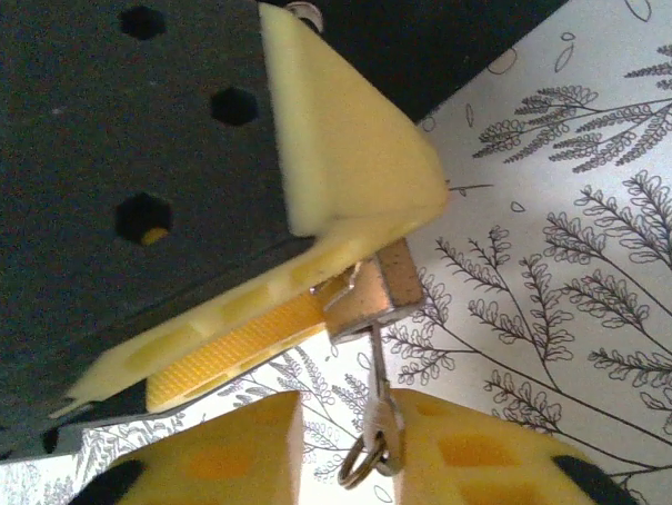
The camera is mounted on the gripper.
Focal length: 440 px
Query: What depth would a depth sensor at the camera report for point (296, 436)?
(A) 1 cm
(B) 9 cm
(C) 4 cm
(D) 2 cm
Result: B
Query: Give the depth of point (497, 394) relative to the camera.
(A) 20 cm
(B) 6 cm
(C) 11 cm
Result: C
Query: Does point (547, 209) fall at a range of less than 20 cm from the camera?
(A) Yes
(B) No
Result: A
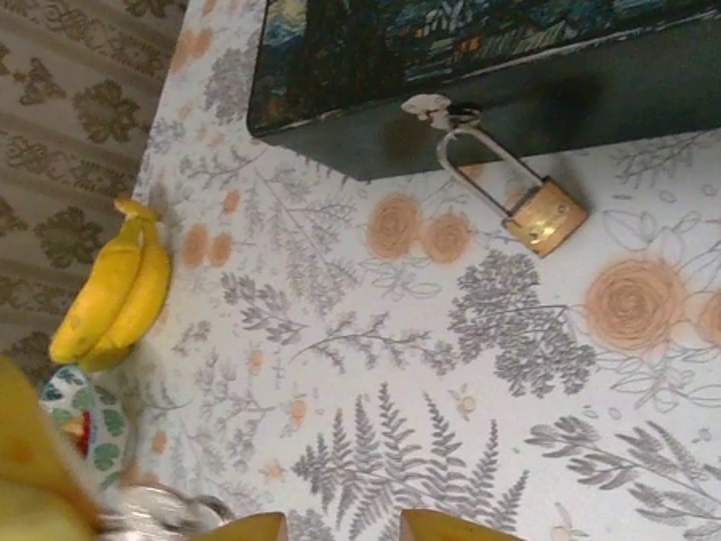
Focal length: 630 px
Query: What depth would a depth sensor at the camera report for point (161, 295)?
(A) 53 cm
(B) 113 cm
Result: A
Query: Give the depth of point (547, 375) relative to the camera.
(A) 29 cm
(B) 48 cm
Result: A
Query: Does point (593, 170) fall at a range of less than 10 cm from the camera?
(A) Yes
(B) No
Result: B
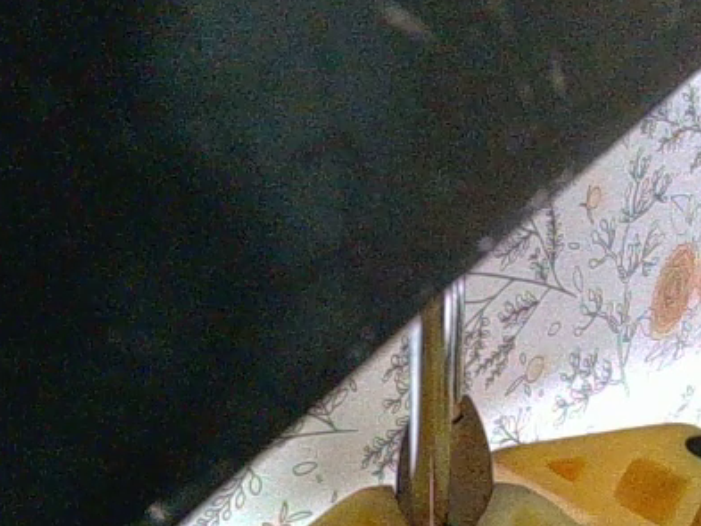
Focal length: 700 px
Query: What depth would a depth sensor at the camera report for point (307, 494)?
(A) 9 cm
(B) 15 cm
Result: B
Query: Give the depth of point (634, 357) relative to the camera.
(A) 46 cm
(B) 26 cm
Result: B
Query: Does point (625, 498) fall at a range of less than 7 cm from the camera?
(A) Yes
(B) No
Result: B
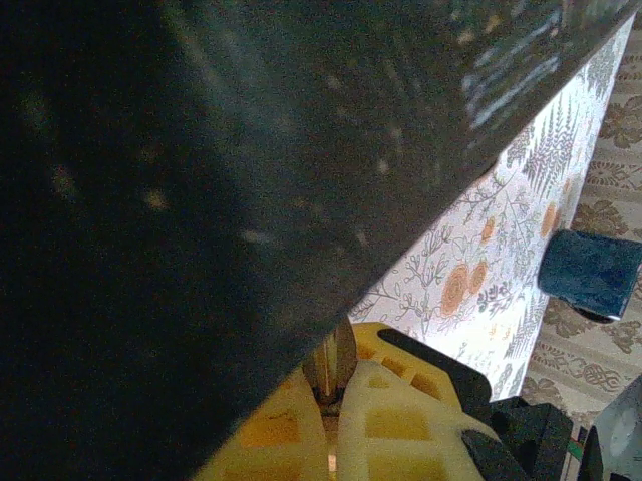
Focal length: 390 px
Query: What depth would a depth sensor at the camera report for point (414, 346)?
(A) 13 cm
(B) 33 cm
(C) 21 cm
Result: A
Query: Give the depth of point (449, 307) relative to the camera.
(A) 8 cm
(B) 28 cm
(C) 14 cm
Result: B
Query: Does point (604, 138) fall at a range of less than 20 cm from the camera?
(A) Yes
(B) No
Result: B
